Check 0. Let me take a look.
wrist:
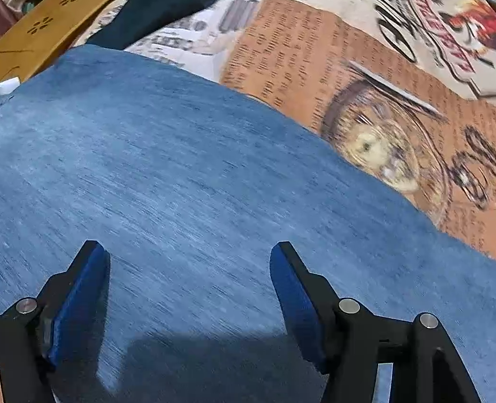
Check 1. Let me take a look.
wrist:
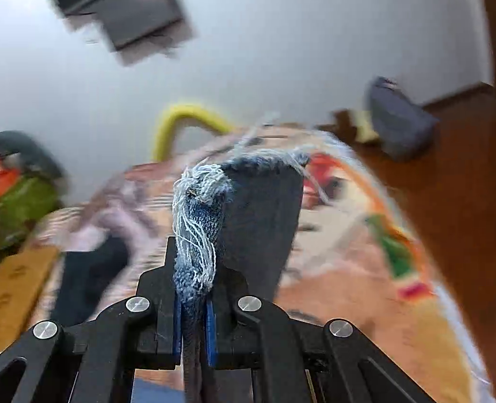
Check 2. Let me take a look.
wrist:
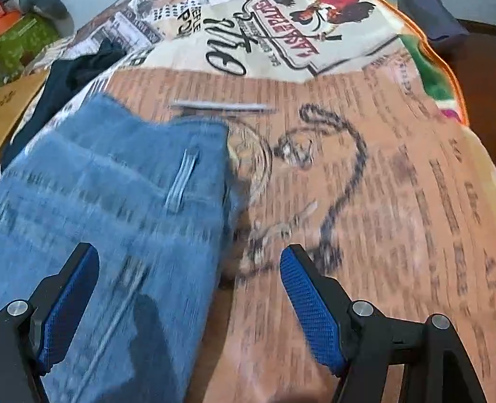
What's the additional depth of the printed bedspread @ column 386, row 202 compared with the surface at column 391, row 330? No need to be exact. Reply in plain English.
Roughly 0.14 m farther from the camera.

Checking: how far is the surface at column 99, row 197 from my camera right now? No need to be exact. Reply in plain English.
It's about 0.19 m away.

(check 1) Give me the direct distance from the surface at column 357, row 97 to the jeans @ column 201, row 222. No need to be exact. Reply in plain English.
Just about 1.73 m.

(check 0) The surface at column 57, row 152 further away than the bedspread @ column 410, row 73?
No

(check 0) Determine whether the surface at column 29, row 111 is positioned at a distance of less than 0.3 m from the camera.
Yes

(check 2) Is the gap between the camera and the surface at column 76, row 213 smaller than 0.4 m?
Yes

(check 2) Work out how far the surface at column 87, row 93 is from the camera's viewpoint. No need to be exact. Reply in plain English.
It's 0.34 m away.

